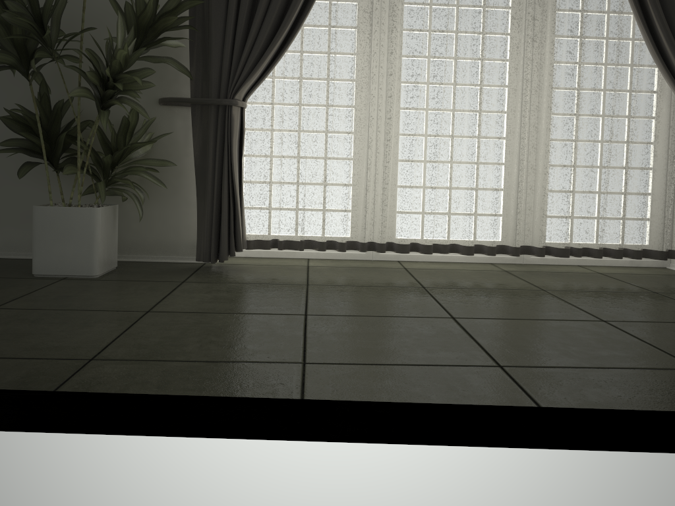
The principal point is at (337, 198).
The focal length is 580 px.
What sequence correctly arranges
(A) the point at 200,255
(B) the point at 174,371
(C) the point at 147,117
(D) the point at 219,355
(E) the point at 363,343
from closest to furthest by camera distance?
(B) the point at 174,371, (D) the point at 219,355, (E) the point at 363,343, (C) the point at 147,117, (A) the point at 200,255

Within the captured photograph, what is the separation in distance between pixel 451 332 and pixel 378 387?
0.64 m

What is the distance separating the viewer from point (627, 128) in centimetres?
349

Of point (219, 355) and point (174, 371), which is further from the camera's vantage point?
point (219, 355)

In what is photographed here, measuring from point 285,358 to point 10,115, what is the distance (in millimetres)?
2270

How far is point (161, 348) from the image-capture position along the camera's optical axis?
180cm

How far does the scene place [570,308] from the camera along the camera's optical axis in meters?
2.55

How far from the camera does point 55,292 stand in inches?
100

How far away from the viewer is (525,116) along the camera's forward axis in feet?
11.3

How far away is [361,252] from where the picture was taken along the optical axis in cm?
347

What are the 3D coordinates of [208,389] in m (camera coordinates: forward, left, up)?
(1.49, 0.33, -0.49)

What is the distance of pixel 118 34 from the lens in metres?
2.79

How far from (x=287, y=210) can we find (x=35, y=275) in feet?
4.48

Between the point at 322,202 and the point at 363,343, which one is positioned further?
the point at 322,202

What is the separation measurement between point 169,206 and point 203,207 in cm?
31

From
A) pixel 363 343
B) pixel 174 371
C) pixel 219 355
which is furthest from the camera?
pixel 363 343

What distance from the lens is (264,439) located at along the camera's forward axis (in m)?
1.43

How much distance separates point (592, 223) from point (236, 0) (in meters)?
2.47

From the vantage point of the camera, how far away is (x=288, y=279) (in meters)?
3.03

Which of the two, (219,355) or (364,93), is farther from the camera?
(364,93)

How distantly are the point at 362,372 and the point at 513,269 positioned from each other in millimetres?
2204

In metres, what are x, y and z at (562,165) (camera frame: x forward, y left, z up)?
(3.49, -1.35, 0.19)

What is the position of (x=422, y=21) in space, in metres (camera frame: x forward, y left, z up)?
(3.42, -0.50, 1.04)
